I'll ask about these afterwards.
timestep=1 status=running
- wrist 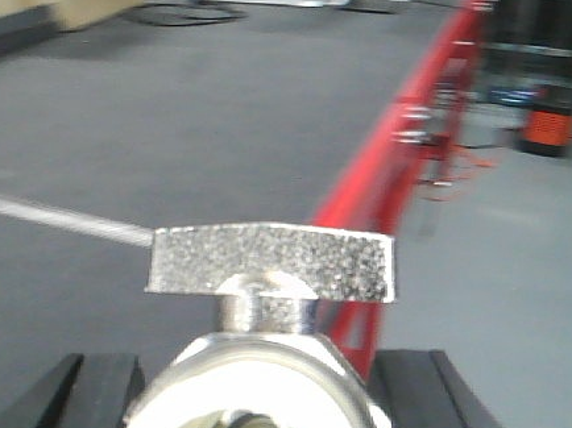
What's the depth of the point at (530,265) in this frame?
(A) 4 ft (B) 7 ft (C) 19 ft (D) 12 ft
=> (B) 7 ft
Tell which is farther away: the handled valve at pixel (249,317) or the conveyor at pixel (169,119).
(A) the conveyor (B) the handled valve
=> (A) the conveyor
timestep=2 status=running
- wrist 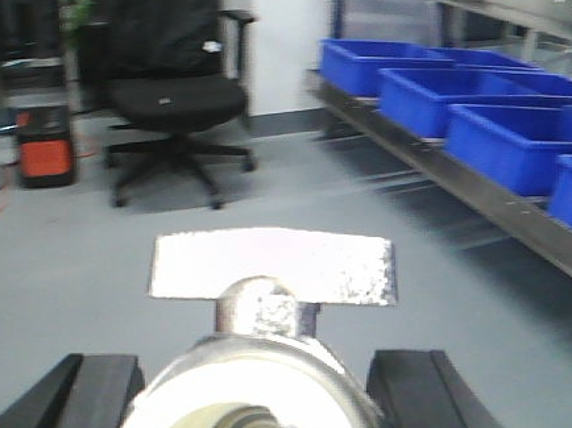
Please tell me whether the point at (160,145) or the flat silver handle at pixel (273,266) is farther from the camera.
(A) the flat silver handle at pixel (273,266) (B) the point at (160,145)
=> (B) the point at (160,145)
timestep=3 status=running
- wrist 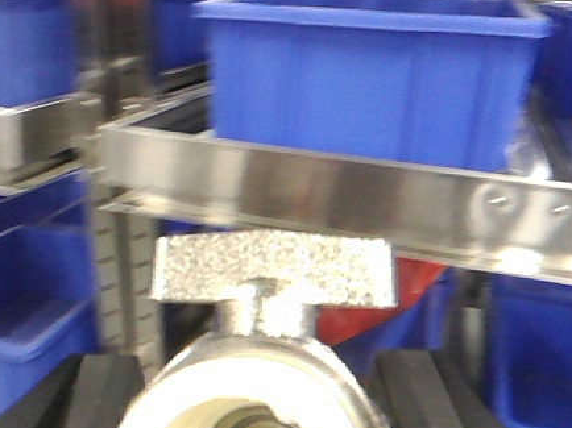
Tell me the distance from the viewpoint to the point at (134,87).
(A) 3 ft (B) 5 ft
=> (A) 3 ft
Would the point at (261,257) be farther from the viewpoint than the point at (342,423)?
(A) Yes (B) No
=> (A) Yes
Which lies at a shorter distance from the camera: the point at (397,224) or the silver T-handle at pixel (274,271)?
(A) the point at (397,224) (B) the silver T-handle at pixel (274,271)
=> (B) the silver T-handle at pixel (274,271)
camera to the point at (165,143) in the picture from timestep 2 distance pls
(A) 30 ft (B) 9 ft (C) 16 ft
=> (B) 9 ft
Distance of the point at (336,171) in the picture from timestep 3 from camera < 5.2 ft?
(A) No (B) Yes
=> (B) Yes
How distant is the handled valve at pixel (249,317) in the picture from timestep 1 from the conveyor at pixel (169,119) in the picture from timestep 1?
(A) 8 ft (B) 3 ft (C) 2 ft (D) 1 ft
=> (B) 3 ft
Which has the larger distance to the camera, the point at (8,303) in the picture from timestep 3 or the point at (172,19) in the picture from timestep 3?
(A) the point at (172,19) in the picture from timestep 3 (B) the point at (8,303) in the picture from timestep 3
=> (B) the point at (8,303) in the picture from timestep 3
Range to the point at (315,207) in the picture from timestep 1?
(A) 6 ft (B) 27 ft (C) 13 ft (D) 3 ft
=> (D) 3 ft
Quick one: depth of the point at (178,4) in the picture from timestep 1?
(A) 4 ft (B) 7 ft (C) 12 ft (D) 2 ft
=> (B) 7 ft
